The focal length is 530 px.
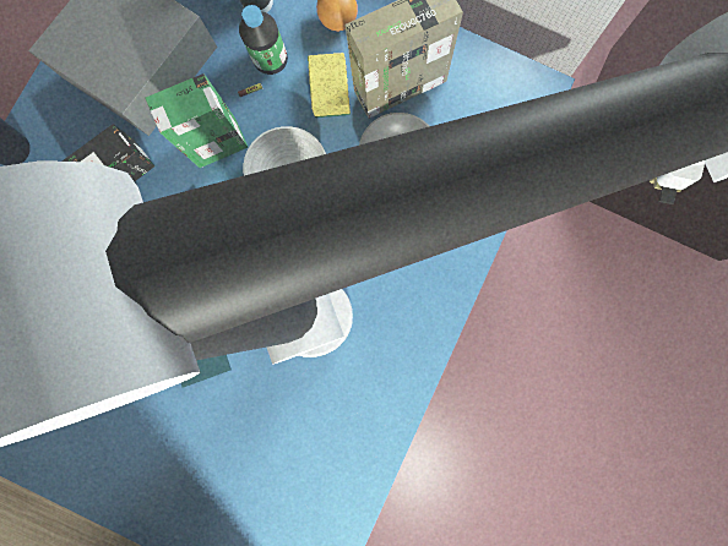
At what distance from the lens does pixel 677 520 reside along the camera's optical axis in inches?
67.63

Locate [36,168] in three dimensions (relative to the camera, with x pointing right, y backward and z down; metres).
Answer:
(-0.149, -0.251, -0.048)

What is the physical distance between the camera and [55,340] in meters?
0.24

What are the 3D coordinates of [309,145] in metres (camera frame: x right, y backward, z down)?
(-0.095, -0.941, -0.227)

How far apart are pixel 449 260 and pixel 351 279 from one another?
64.1 centimetres

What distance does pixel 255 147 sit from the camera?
933mm

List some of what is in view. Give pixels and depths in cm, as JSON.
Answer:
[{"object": "box", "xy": [124, 42], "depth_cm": 89.9}]

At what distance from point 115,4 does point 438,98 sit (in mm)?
566

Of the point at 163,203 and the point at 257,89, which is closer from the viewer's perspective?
the point at 163,203

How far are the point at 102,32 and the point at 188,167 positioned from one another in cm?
24.8

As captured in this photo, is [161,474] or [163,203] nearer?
[163,203]

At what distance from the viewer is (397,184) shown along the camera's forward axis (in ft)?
0.97

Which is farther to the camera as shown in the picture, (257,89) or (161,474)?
(257,89)

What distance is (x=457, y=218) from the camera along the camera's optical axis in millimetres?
309

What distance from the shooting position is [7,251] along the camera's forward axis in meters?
0.24

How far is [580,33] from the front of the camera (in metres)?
0.99

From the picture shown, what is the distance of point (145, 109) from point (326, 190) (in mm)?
766

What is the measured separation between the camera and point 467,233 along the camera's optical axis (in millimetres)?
320
